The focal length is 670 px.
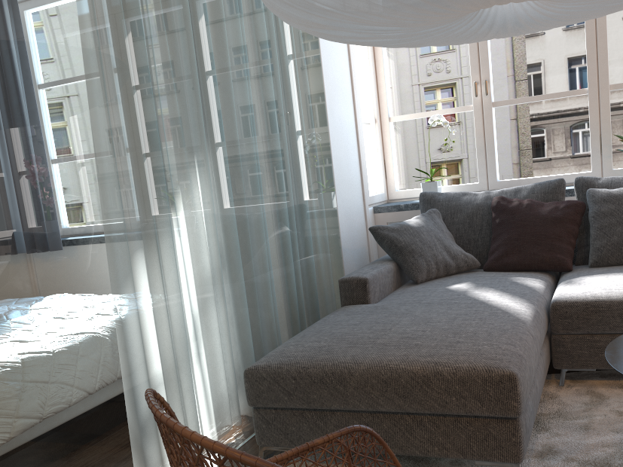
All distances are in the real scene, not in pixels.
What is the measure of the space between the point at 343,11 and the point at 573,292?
5.68 ft

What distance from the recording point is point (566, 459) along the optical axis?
2.20m

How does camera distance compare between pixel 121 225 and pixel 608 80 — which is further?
pixel 608 80

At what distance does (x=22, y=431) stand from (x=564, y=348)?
2.18 meters

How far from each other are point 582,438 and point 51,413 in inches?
70.9

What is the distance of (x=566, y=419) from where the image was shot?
2.54 m

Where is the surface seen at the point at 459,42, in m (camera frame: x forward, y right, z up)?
(2.37, 0.52, 0.66)

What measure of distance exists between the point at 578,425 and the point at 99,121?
2008mm

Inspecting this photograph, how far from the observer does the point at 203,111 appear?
2.62m

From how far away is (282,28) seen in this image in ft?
10.9

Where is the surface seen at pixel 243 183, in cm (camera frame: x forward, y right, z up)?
(287, -29, 21)

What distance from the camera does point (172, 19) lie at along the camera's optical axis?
2.49m

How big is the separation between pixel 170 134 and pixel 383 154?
2474 mm

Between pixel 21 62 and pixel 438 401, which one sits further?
pixel 438 401

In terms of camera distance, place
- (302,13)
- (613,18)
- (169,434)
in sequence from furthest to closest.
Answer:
(613,18) → (302,13) → (169,434)

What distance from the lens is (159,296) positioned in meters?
2.28

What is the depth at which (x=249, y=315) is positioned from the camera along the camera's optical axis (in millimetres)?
2825

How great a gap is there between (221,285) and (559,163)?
193ft

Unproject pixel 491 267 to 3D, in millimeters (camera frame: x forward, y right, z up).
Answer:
(3546, 961, -180)

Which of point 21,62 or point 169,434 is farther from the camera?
point 21,62

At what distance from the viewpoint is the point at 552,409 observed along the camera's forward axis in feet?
8.69

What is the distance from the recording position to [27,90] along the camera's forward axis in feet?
6.03

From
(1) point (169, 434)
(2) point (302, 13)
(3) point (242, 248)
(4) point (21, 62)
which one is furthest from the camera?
(3) point (242, 248)
